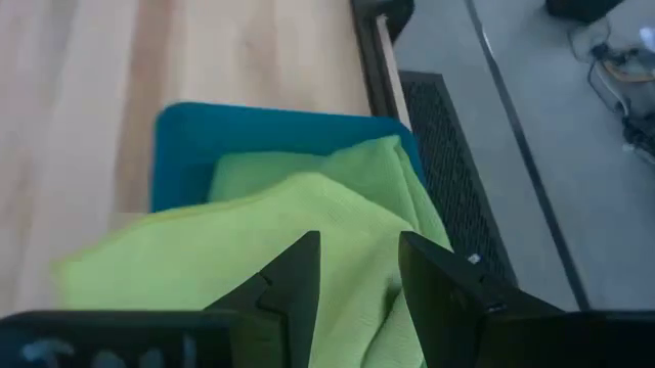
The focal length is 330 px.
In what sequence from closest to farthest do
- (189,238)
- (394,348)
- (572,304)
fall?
(394,348)
(189,238)
(572,304)

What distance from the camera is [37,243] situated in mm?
213

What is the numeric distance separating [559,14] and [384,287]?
3019 millimetres

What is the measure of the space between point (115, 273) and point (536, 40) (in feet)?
8.82

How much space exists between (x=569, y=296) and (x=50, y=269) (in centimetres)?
175.8

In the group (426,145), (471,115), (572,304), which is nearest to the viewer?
(426,145)

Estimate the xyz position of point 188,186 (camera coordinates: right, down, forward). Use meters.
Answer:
(-0.099, 0.000, 0.232)

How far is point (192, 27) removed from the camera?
1.041 feet

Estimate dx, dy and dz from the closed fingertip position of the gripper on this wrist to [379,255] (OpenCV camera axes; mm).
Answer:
(18, 21, 81)

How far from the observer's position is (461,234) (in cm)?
65.3

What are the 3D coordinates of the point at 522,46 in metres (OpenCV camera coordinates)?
(1.223, -0.886, 2.085)

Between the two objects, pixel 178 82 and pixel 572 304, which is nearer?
pixel 178 82

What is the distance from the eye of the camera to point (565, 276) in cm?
144.8

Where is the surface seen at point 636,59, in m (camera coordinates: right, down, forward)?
(2.213, -0.913, 2.378)

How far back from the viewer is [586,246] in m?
1.56

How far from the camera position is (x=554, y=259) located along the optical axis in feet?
4.81

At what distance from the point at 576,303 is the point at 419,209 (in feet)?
5.33

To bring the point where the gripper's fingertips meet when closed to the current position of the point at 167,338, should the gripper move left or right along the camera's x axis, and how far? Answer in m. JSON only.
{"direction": "left", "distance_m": 0.028}

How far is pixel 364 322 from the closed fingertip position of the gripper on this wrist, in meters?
0.07

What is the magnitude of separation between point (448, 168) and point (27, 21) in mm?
675

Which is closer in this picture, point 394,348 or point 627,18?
point 394,348

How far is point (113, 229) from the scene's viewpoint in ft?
0.76

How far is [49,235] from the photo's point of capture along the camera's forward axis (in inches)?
8.54

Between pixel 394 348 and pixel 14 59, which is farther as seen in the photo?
pixel 14 59

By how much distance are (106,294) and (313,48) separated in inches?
11.68

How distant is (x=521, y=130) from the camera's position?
1.75 meters

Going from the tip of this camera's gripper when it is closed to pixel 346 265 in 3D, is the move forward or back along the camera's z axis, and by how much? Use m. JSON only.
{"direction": "forward", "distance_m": 0.078}
